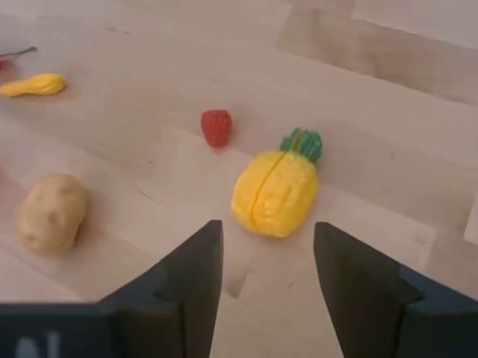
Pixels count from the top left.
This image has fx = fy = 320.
**Question:** Looking through the camera, how would the raspberry at pixel (x=215, y=126) have to move, left/right, up/down and forward/back, to end up at the yellow pineapple at pixel (x=273, y=191)? Give it in cm.
**Answer:** 3.7 centimeters to the right, then 4.5 centimeters down, then 4.8 centimeters back

**Question:** Would the potato have to shift to the right or to the left to be centred horizontally in the shot?
**Answer:** right

**Question:** Is the yellow pineapple less wide than 3 centimeters? (Y/N)
**Answer:** N

**Question:** For moving the raspberry to the potato, state the direction in the image: up or down.
**Answer:** down

